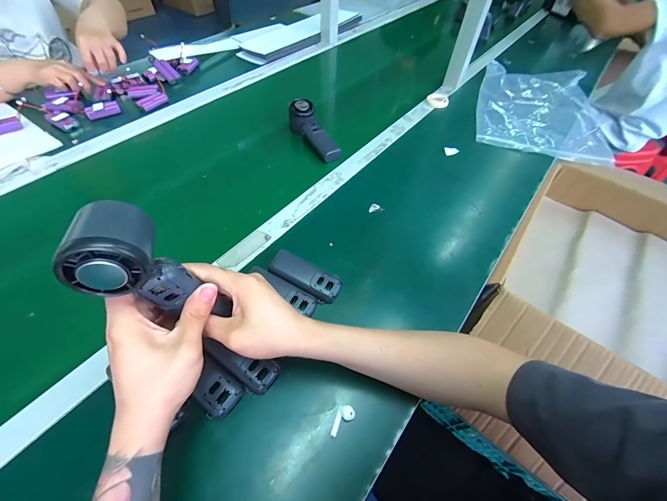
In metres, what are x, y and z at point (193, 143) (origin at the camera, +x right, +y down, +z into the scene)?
(-0.413, -0.317, 0.858)

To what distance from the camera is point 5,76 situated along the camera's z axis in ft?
2.071

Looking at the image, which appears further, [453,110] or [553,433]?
[453,110]

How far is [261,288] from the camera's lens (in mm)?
288

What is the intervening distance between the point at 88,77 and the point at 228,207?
52.8 centimetres

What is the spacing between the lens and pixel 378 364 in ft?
1.017

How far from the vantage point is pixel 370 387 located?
1.149ft

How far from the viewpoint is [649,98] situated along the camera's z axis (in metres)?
1.032

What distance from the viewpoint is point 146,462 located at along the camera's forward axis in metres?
0.224

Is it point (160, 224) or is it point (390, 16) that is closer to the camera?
point (160, 224)

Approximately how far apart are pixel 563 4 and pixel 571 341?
135.8cm

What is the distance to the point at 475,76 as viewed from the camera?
31.18 inches

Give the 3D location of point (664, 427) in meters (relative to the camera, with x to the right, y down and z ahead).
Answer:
(0.233, 0.125, 0.205)

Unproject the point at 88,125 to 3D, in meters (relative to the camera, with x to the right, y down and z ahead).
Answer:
(-0.549, -0.279, 0.651)

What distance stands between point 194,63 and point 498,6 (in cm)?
132.6

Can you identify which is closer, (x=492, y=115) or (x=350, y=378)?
(x=350, y=378)

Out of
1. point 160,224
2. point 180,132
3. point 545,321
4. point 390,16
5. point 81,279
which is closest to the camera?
point 81,279

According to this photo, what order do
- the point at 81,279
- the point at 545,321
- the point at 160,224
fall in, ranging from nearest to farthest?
1. the point at 81,279
2. the point at 545,321
3. the point at 160,224

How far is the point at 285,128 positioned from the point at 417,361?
59.4cm

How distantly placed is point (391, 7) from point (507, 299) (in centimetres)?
124.0

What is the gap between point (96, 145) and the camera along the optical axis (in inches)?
23.94

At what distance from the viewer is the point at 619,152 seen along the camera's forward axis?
1.166m

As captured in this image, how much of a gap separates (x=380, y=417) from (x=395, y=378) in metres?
0.058
